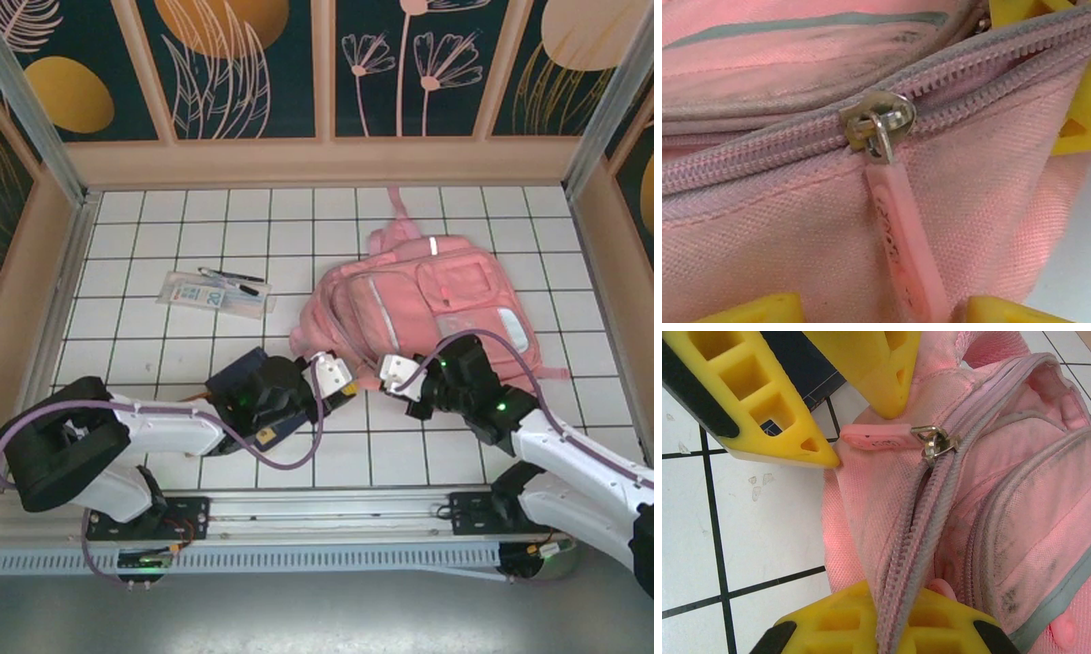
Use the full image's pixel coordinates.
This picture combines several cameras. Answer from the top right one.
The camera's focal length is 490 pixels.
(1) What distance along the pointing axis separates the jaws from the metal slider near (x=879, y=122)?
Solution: Something like 0.3in.
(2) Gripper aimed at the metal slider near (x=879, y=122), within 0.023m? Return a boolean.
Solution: false
